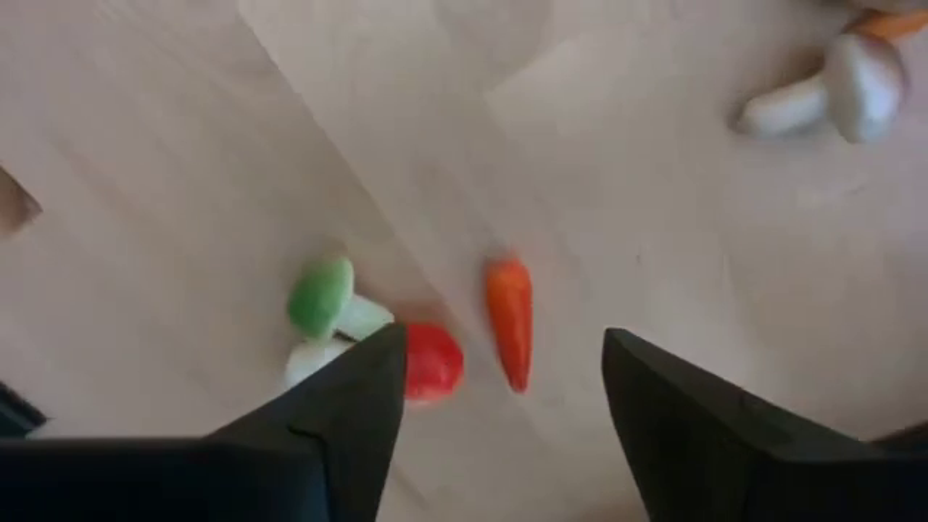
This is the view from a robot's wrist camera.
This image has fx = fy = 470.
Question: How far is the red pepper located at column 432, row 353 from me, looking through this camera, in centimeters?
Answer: 15.8 centimeters

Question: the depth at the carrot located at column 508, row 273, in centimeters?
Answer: 15.9 centimeters

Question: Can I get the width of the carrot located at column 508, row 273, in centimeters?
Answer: 1.4 centimeters

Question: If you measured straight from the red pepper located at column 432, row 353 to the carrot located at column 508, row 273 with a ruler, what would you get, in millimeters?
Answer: 37 millimeters

